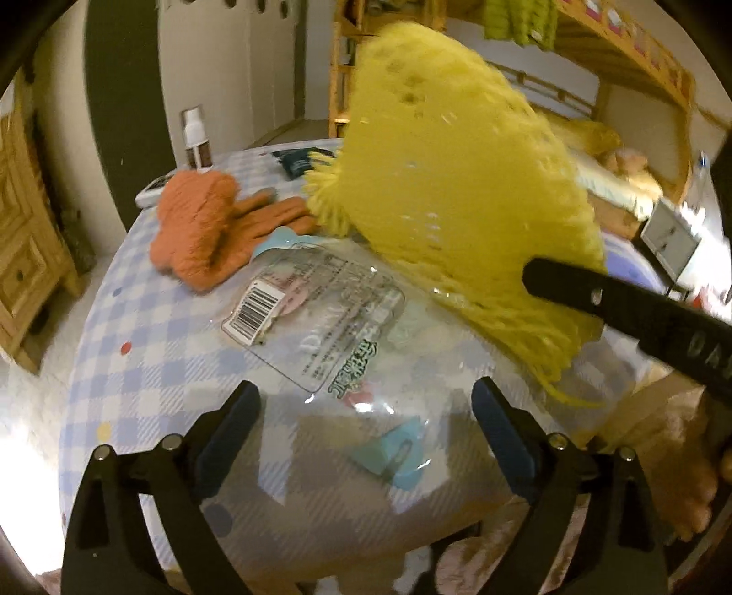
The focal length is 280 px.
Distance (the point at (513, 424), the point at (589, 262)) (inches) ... 2.8
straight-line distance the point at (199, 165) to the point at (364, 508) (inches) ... 15.5
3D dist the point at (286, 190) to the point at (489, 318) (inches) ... 8.7
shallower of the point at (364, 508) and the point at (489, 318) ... point at (364, 508)
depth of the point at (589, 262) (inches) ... 3.3
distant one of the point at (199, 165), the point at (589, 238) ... point at (199, 165)
